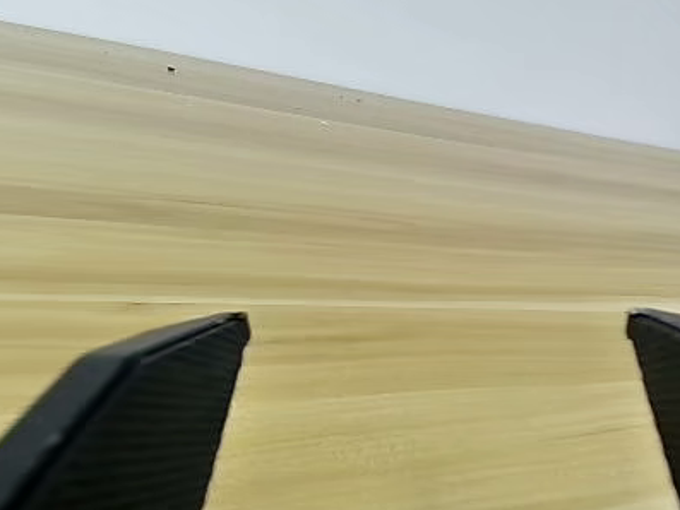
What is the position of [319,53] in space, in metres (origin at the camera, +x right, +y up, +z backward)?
(-0.020, 0.211, -0.558)

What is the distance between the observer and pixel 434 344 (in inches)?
8.62

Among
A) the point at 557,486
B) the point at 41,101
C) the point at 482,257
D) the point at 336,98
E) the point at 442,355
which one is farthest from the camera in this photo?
the point at 336,98

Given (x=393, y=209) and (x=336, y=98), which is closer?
(x=393, y=209)

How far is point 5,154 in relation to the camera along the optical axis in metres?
0.306

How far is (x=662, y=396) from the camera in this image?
7.9 cm

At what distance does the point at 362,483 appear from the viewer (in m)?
0.155

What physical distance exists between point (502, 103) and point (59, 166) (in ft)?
1.568

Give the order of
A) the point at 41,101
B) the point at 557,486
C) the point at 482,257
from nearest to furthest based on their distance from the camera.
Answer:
1. the point at 557,486
2. the point at 482,257
3. the point at 41,101

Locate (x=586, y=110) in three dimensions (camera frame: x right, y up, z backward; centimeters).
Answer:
(31.3, 18.5, -62.3)

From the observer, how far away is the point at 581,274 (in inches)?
11.77

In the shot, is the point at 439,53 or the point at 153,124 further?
the point at 439,53

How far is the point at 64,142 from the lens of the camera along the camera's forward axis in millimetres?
334

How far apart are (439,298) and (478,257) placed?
2.33 inches

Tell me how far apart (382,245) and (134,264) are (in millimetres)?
122

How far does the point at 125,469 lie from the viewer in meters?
0.067

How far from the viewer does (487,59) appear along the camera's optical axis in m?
0.580

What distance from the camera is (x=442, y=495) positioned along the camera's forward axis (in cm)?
15.4

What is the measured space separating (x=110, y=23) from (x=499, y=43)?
0.394 metres

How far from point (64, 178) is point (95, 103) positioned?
5.18 inches

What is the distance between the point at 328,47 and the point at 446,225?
313 millimetres

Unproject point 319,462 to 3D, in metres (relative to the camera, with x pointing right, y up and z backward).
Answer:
(-0.006, -0.063, -0.160)

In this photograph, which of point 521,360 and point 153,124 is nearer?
point 521,360
